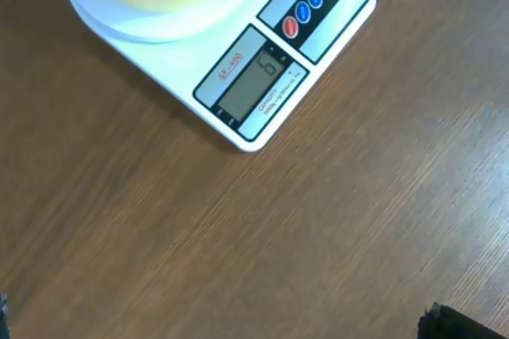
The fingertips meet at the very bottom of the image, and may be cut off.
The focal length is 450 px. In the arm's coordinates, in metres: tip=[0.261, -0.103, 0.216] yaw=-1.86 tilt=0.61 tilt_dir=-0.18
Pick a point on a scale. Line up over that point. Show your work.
Scale: at (238, 52)
Where the gripper would land: (241, 263)
Offset right in the image ≈ -0.002 m
Offset up in the image ≈ 0.148 m
Image right, in the arm's axes = (cos(yaw), sin(yaw)) = (cos(-1.86), sin(-1.86)) = (-0.285, -0.958)
Image up, in the arm's axes = (-sin(yaw), cos(yaw)) = (0.958, -0.285)
Move = offset right · image right + offset up · image up = -0.002 · (-0.285, -0.958) + 0.148 · (0.958, -0.285) = (0.142, -0.040) m
Target = tip + move = (0.261, -0.103) + (0.142, -0.040) = (0.403, -0.143) m
Distance to move = √(0.142² + (-0.040)²) = 0.148 m
Lined up to begin with (within 0.02 m)? 0.148 ≥ 0.02, so no
